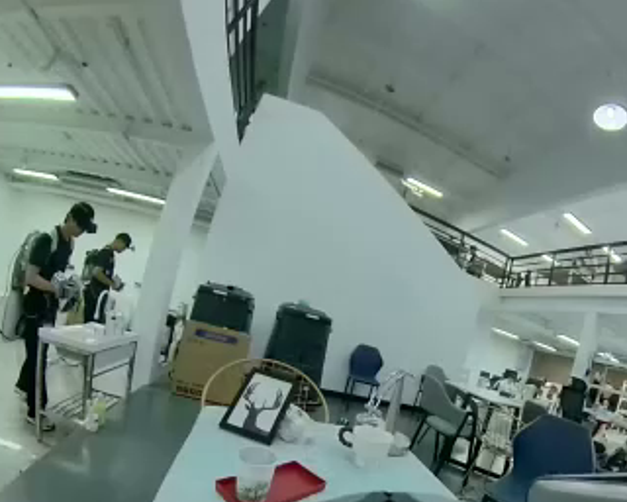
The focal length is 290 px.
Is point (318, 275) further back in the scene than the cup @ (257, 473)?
Yes
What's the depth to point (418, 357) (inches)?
140.3 in, roughly.
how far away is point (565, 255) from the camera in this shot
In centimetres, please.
Looks like 416.7 cm.
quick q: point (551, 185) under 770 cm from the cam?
Yes
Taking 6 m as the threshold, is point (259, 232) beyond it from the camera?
No
